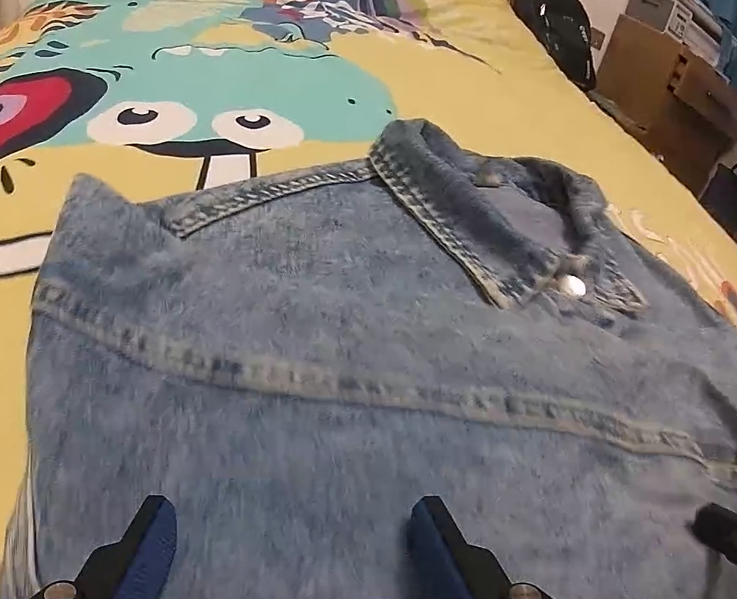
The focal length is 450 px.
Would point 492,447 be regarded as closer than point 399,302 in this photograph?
Yes

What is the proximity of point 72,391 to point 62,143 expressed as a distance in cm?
23.9

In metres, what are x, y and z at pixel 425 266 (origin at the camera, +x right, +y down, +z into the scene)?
(0.028, -0.016, 0.221)

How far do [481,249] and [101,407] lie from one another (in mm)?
200

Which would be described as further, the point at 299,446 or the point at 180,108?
the point at 180,108

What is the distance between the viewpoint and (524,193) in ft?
1.103

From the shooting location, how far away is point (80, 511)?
0.092 meters

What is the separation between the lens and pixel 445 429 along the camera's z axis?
5.69 inches

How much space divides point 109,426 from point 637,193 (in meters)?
0.626

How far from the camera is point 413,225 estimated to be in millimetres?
250

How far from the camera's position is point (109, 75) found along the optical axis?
37.6 centimetres

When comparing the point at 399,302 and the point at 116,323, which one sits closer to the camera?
the point at 116,323

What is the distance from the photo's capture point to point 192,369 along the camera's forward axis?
0.136m

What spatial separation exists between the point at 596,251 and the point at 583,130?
501 mm

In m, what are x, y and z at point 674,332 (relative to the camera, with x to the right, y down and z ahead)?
(0.208, 0.010, 0.255)

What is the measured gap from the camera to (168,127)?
0.986 ft

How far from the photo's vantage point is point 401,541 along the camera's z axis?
0.371 ft

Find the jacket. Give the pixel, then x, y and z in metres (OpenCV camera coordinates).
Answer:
[360,420], at (-0.002, 0.038, 0.139)
